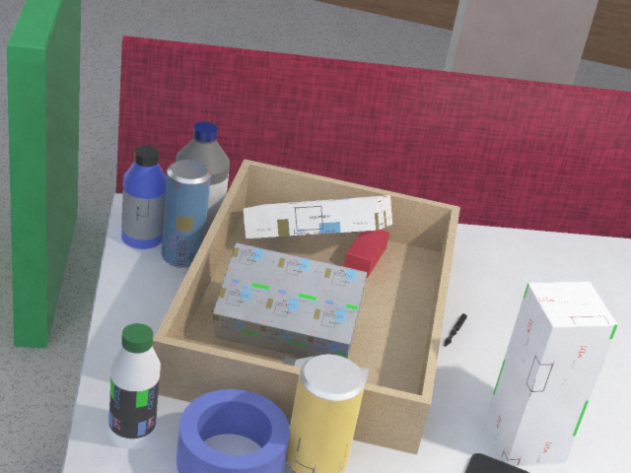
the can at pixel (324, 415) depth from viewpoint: 105.9 centimetres
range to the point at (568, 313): 107.7 centimetres
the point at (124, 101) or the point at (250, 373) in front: the point at (250, 373)
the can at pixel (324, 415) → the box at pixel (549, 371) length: 23.5 centimetres
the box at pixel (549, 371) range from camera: 109.4 centimetres
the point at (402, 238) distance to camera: 148.5 centimetres
